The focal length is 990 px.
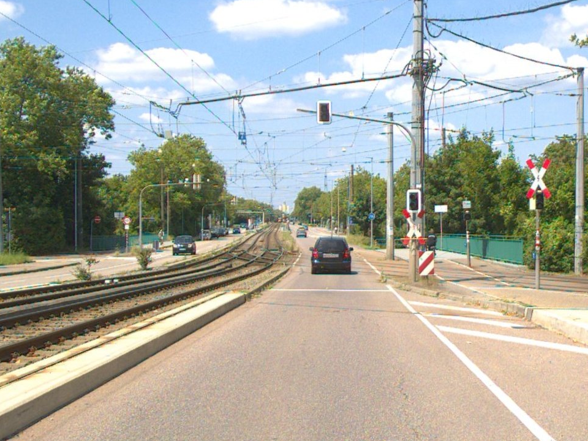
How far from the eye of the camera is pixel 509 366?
12451 millimetres

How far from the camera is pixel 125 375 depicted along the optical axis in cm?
1156

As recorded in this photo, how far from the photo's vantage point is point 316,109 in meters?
34.5

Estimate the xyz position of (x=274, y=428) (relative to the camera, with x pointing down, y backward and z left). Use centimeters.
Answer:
(166, -828, 16)

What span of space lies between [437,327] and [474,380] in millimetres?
6966

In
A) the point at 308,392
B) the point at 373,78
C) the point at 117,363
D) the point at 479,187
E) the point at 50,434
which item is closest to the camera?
the point at 50,434

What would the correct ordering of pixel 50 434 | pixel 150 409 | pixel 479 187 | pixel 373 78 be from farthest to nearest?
pixel 479 187
pixel 373 78
pixel 150 409
pixel 50 434

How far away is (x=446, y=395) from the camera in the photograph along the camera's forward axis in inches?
394

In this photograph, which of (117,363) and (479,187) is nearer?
(117,363)

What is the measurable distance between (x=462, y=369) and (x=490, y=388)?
1.50 meters

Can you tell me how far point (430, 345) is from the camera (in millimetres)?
14987

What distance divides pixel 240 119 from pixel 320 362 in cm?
3191

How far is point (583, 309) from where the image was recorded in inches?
746

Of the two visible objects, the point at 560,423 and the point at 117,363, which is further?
the point at 117,363

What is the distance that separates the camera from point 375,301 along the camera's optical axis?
86.9 ft

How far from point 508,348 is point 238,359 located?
4125 millimetres

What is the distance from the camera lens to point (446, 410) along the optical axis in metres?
9.18

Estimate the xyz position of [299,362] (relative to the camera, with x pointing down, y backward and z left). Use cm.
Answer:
(175, -1274, -8)

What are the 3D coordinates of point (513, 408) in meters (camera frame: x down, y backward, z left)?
(1.70, -9.23, -2.08)

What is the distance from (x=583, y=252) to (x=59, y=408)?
35.7 m

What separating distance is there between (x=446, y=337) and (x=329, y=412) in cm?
741

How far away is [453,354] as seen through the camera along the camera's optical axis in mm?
13677

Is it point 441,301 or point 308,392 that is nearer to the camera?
point 308,392
